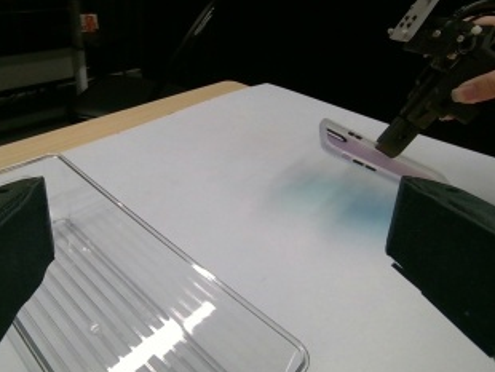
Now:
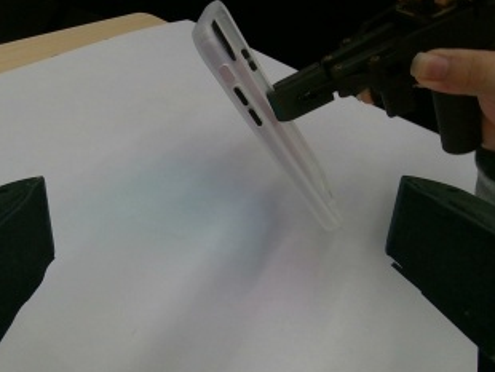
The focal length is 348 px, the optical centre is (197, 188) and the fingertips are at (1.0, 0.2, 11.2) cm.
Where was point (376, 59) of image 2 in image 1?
[429, 103]
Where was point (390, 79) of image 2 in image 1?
[446, 108]
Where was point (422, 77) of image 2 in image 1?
[463, 100]
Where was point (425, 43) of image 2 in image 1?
[453, 83]
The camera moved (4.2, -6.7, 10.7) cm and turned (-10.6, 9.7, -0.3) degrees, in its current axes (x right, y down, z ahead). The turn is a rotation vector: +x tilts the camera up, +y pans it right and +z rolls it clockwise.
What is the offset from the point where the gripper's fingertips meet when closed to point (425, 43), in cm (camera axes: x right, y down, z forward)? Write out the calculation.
Match in image 1: (453, 83)
Lens distortion: too large to triangulate
Depth ≈ 19.9 cm
Right of the camera ≈ 13.2 cm
Down from the camera ≈ -8.4 cm
From the fingertips = (right, down, depth) - fingertips = (13.2, -8.4, 19.9) - (1.0, 0.2, 11.2) = (12.2, -8.6, 8.7) cm
Between the fingers? no
